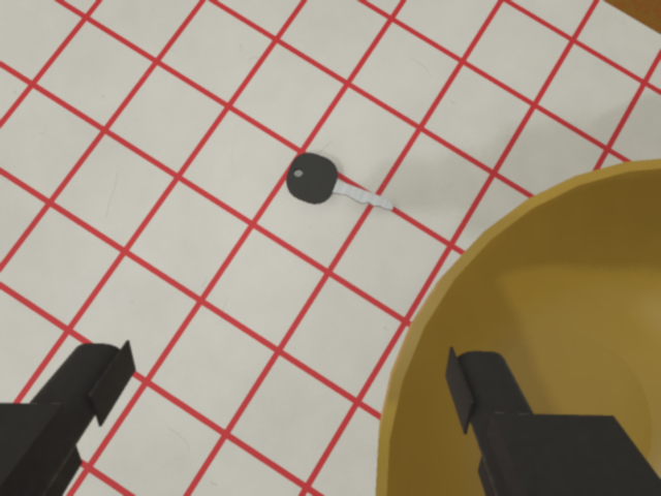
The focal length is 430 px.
The camera sees the key at column 324, row 183 at a depth of 8 in.
The camera's distance to the surface at column 134, row 49 comes out to 8 in.
In camera coordinates, the surface at column 423, row 222 has a depth of 8 in.
In the depth comparison of the bowl at column 544, row 320 and the surface at column 419, row 409, the closer one is the surface at column 419, row 409.
The segment joining the bowl at column 544, row 320 and the key at column 324, row 183 has a length of 5 in.
The Euclidean distance from the surface at column 419, row 409 to the surface at column 202, row 30 measures 8 in.
From where the picture was taken, the surface at column 594, row 309 is about 7 in away.
Looking through the camera, the surface at column 202, row 30 is about 8 in away.
